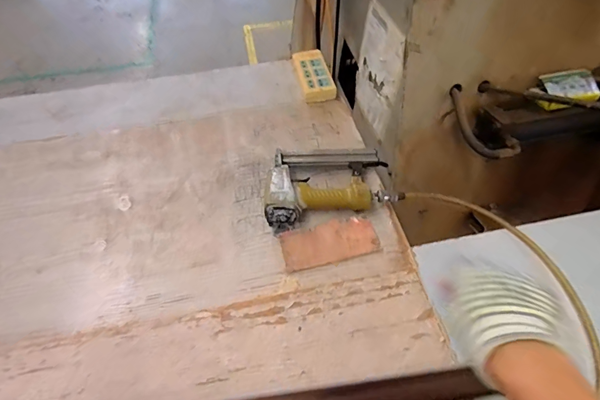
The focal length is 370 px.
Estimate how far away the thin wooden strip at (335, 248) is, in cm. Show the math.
Edges: (282, 255), (375, 231)
Real size: about 17.3 cm
Size in pixels = sqrt((375 - 282)^2 + (255 - 231)^2) = 96 px
Depth = focal length * real size / size in pixels = 370 * 17.3 / 96 = 66.7 cm
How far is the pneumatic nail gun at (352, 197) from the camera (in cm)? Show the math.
Edges: (264, 193), (387, 166)
Real size: about 24.5 cm
Size in pixels = sqrt((387 - 264)^2 + (193 - 166)^2) = 126 px
Depth = focal length * real size / size in pixels = 370 * 24.5 / 126 = 71.9 cm
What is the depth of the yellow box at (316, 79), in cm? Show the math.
Edges: (306, 50), (323, 101)
Real size: about 13.6 cm
Size in pixels = sqrt((323 - 306)^2 + (101 - 50)^2) = 54 px
Depth = focal length * real size / size in pixels = 370 * 13.6 / 54 = 93.2 cm
